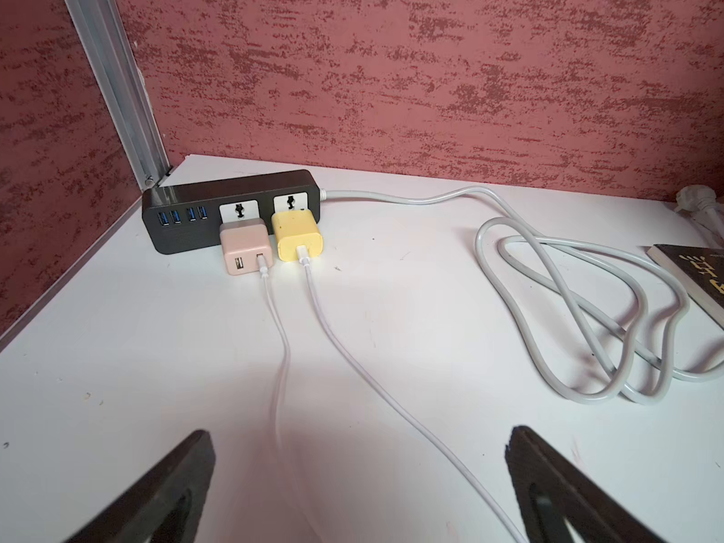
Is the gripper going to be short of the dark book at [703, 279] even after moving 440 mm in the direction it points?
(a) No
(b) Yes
a
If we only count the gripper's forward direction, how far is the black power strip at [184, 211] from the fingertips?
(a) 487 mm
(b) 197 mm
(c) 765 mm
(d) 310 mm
b
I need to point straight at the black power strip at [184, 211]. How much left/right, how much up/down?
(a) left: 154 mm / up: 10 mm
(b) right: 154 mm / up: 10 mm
a
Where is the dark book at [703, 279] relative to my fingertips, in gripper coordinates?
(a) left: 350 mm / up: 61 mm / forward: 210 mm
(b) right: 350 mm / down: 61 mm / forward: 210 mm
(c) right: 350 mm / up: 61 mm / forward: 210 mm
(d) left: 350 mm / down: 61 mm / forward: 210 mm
b
